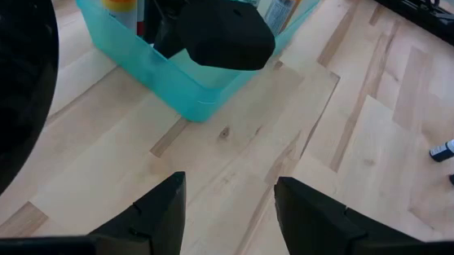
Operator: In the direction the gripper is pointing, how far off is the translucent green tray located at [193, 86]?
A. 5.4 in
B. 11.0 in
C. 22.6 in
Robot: A
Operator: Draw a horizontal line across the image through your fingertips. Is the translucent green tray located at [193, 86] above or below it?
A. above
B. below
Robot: A
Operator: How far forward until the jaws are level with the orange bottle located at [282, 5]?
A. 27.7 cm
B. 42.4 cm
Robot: A
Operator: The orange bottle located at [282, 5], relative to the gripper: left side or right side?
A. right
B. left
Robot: A
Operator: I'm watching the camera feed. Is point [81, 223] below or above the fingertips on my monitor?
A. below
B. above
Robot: A
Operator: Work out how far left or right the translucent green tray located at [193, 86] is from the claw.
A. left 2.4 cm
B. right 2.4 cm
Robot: A
